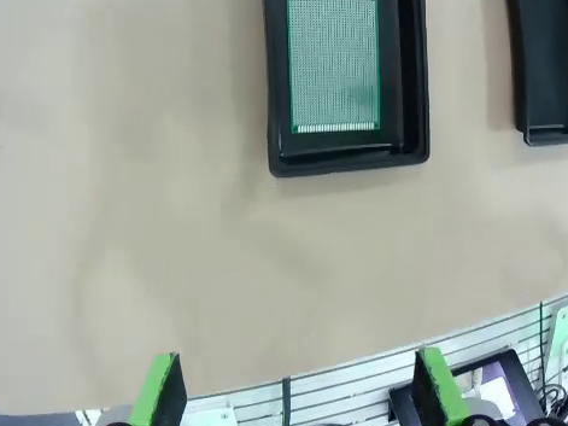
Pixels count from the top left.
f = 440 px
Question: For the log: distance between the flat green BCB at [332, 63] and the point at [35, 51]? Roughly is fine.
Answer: Around 0.25 m.

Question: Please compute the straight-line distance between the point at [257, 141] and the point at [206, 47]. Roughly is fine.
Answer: Around 0.09 m.

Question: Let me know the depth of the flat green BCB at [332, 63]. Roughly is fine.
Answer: Around 0.35 m.

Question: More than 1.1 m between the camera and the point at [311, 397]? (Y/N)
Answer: N.

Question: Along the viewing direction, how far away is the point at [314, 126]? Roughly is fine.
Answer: Around 0.36 m.

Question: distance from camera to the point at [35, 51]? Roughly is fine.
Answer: Around 0.30 m.

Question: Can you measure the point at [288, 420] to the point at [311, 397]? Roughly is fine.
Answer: Around 0.06 m.

